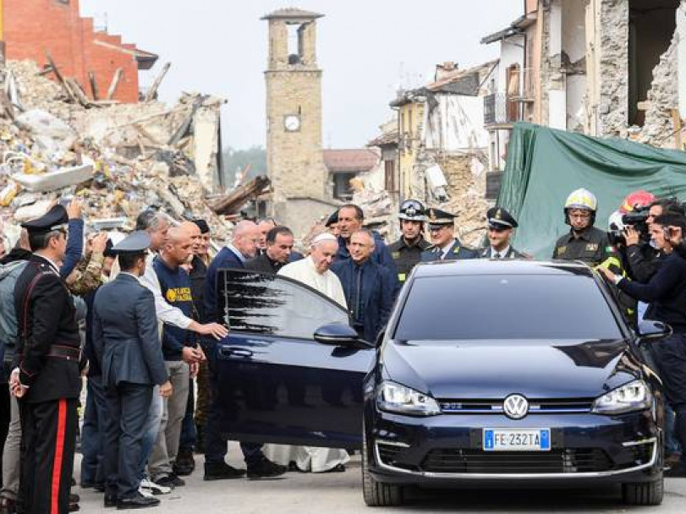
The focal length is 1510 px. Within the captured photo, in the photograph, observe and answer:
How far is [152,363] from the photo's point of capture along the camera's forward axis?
10.2m

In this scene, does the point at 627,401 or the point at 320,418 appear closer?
the point at 627,401

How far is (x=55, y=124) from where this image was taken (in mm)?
38165

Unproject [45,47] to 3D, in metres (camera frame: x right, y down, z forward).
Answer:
(-13.30, -9.35, 67.65)

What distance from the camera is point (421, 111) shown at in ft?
256

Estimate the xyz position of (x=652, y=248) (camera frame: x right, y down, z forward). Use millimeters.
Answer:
(2401, -62, 11757)

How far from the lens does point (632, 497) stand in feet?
30.9

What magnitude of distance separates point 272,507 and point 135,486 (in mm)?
1020

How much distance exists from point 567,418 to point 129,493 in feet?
10.3

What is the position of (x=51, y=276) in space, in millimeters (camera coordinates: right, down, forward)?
(-1758, 115, 9120)

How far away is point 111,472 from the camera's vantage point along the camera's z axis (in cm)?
1042

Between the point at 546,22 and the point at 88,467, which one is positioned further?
the point at 546,22

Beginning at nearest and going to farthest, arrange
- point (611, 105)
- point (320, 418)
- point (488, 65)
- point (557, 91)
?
point (320, 418)
point (611, 105)
point (557, 91)
point (488, 65)

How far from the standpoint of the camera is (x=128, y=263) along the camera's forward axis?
10.2 m

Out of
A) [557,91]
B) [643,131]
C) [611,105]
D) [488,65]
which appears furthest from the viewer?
[488,65]

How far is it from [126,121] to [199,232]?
51257mm

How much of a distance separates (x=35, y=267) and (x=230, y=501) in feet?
7.34

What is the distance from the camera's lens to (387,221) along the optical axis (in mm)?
75320

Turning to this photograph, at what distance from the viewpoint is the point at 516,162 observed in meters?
20.6

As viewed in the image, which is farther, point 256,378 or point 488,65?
point 488,65

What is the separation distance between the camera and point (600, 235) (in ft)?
42.7

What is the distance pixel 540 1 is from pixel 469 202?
12.7 metres

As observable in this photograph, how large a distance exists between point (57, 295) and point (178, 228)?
92.4 inches
